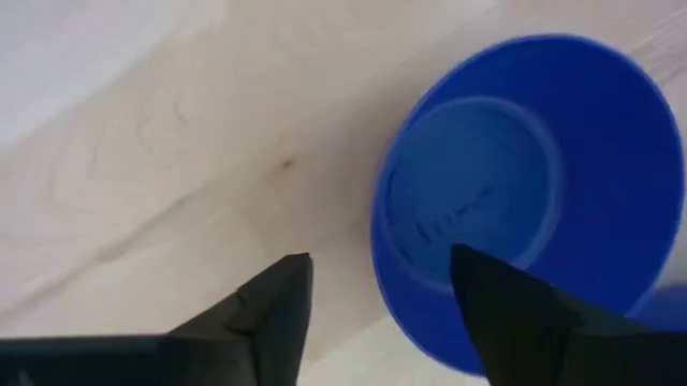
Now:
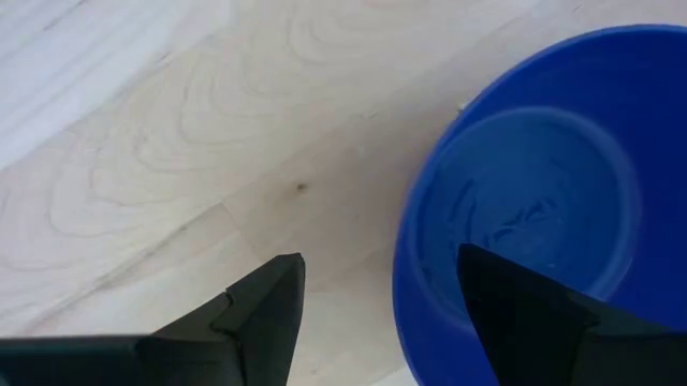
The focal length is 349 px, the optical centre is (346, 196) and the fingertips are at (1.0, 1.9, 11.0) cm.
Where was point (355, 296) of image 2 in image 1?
[338, 261]
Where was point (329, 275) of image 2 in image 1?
[316, 242]
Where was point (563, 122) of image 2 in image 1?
[504, 110]
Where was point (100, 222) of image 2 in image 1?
[101, 198]
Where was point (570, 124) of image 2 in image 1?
[510, 112]
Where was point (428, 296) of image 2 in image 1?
[402, 256]
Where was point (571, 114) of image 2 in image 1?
[513, 102]
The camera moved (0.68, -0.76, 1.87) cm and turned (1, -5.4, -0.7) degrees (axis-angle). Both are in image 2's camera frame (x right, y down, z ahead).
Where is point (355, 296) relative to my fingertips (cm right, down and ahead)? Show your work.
Same point in image 1: (338, 261)
Lens distortion: small
With the camera's turn undone = (338, 261) rotated by (-1, 5.4, 0.7) degrees = (370, 268)
Parallax in y = 268 - 296 = -28 px
Pixels from centre = 268 - 196 = 72 px
Depth = (focal length × move down - pixels from centre × move ahead) / parallax = (349 × (-0.76) - 72 × 1.87) / (-28) = (-265.24 - 134.64) / (-28) = -399.88 / (-28) = 14.3 cm
Right of the camera = (x - centre x) × depth / focal length = (355 - 346) × 14.3 / 349 = 0.4 cm
Down from the camera = (y - centre y) × depth / focal length = (296 - 196) × 14.3 / 349 = 4.1 cm
From the fingertips = (right, down, depth) - fingertips = (0.4, 4.1, 14.3) - (1.0, 1.9, 11.0) = (-0.6, 2.2, 3.3) cm
Between the fingers? no
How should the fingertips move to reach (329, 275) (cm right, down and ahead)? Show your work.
Same point in image 1: (316, 242)
Lens distortion: small
With the camera's turn undone = (316, 242) rotated by (-1, 5.4, 0.7) degrees = (348, 248)
Parallax in y = 248 - 275 = -27 px
Pixels from centre = 248 - 196 = 52 px
Depth = (focal length × move down - pixels from centre × move ahead) / parallax = (349 × (-0.76) - 52 × 1.87) / (-27) = (-265.24 - 97.24) / (-27) = -362.48 / (-27) = 13.4 cm
Right of the camera = (x - centre x) × depth / focal length = (329 - 346) × 13.4 / 349 = -0.7 cm
Down from the camera = (y - centre y) × depth / focal length = (275 - 196) × 13.4 / 349 = 3.0 cm
From the fingertips = (right, down, depth) - fingertips = (-0.7, 3.0, 13.4) - (1.0, 1.9, 11.0) = (-1.7, 1.1, 2.4) cm
Between the fingers? no
